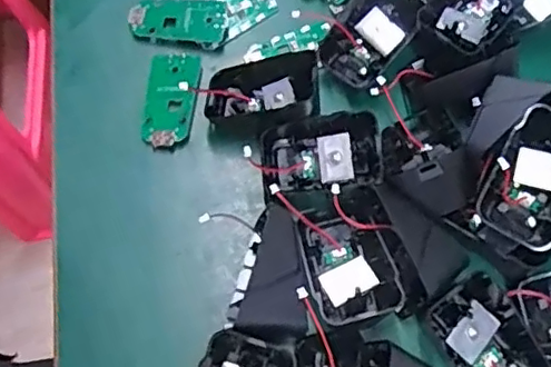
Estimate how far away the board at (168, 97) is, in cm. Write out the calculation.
Endpoints: (178, 53), (160, 148)
Real size ~ 6.0 cm
Apparent size = sqrt((178 - 160)**2 + (148 - 53)**2) = 97 px
Focal length ~ 640 px
Depth = focal length * real size / apparent size = 640 * 6.0 / 97 = 39.6 cm
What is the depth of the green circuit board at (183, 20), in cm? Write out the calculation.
Endpoints: (127, 19), (227, 24)
Real size ~ 6.6 cm
Apparent size = sqrt((227 - 127)**2 + (24 - 19)**2) = 100 px
Depth = focal length * real size / apparent size = 640 * 6.6 / 100 = 42.2 cm
